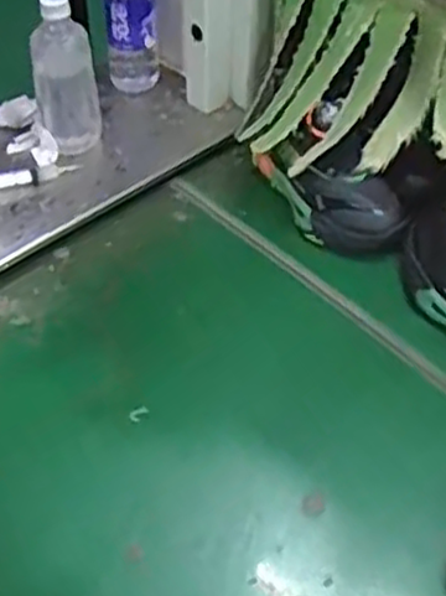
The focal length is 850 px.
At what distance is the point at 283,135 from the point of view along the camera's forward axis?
2.962ft

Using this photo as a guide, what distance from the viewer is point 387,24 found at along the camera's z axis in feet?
2.737

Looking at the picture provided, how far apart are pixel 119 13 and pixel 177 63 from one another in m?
0.102

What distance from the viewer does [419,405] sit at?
80.5 cm

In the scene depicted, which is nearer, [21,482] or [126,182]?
[21,482]

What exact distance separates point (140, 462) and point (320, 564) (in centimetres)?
17.6

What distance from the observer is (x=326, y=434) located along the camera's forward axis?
77.2cm

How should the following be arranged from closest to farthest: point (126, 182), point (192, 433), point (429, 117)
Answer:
point (192, 433), point (429, 117), point (126, 182)

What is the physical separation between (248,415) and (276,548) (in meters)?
0.134

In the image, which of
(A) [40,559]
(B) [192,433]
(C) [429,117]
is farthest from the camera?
(C) [429,117]

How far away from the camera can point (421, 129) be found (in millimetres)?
860

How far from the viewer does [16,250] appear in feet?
2.920

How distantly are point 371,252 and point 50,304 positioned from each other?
340 mm

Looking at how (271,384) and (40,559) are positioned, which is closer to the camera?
(40,559)

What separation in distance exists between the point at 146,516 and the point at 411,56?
495mm

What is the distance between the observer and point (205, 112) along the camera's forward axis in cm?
101.9

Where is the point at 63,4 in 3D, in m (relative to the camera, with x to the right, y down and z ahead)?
(-0.161, -0.295, 0.860)

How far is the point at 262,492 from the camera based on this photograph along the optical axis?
0.725 meters

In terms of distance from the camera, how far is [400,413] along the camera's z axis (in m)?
0.795

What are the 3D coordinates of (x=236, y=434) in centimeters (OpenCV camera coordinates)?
(1.1, 12.4, 76.6)

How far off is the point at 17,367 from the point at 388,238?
0.396 metres

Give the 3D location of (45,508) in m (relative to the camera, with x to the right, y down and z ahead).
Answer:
(-0.151, 0.179, 0.705)
